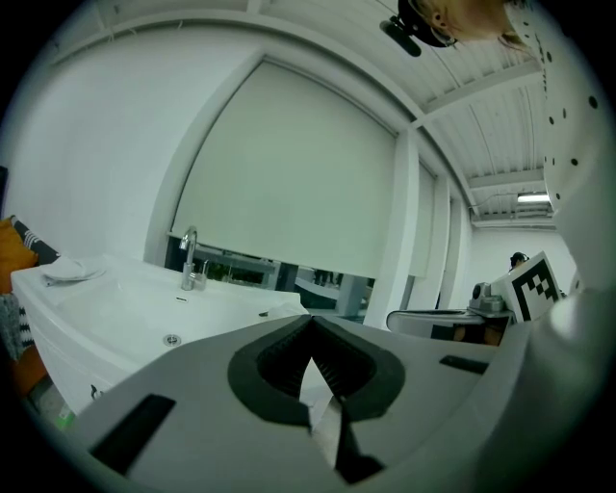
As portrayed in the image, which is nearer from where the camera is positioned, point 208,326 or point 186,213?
point 208,326

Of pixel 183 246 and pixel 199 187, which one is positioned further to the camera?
pixel 199 187

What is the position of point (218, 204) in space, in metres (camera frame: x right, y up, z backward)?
(-0.498, 0.220, -0.707)

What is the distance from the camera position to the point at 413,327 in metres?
0.124

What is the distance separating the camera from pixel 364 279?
149.6 centimetres

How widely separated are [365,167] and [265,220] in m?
0.911

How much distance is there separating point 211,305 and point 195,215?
1.666ft

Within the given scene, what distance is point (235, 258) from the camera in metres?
1.302

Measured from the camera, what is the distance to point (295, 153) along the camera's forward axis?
2.779 feet

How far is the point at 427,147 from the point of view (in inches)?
48.46

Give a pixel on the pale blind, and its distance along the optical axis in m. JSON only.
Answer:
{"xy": [288, 183], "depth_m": 0.846}

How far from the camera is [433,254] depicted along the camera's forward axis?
1.512 m

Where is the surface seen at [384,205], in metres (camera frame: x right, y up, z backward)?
(0.668, 0.345, -1.170)

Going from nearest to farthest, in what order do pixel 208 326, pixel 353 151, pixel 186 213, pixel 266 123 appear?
pixel 208 326
pixel 186 213
pixel 266 123
pixel 353 151

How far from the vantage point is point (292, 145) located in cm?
83.5

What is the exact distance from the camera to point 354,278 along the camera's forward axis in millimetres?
1456

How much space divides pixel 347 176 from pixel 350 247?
0.536m

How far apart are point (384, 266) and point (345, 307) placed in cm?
63.5
